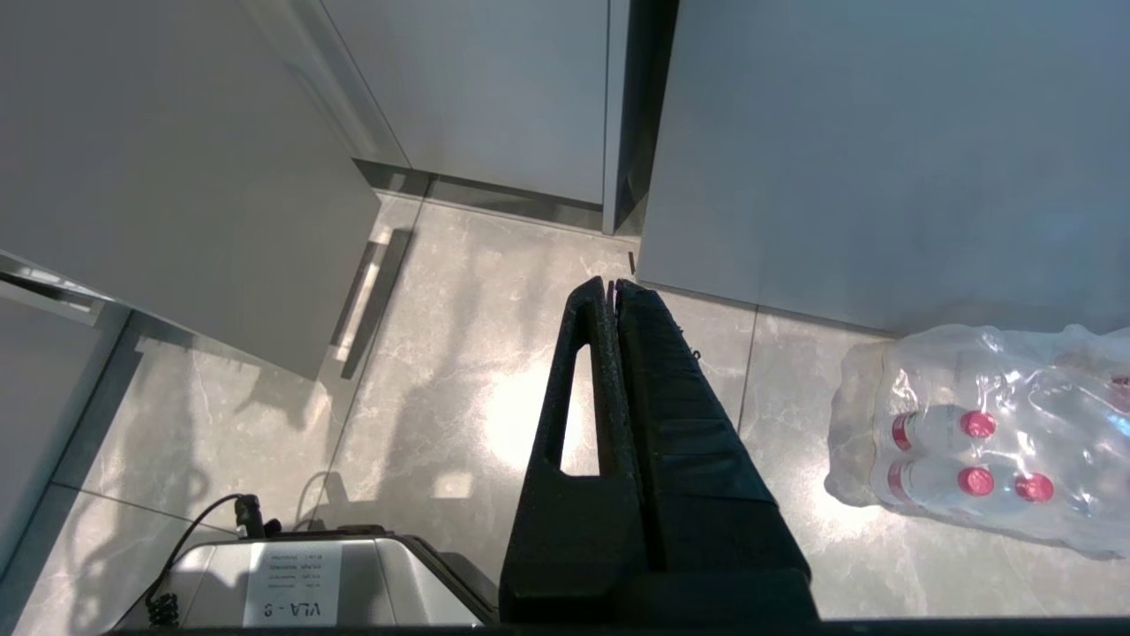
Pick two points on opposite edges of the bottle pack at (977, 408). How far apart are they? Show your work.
Physical size ~ 23.7 cm
Edge pixels: (977, 328), (977, 528)
Apparent size = 528 - 328 = 200 px
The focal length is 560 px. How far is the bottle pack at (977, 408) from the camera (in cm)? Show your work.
Depth = focal length * physical size / apparent size = 560 * 23.7 / 200 = 66.4 cm
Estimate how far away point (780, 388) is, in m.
0.84
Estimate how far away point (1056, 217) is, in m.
0.50
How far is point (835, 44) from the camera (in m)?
0.39
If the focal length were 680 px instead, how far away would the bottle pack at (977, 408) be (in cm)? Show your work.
Depth = focal length * physical size / apparent size = 680 * 23.7 / 200 = 80.6 cm
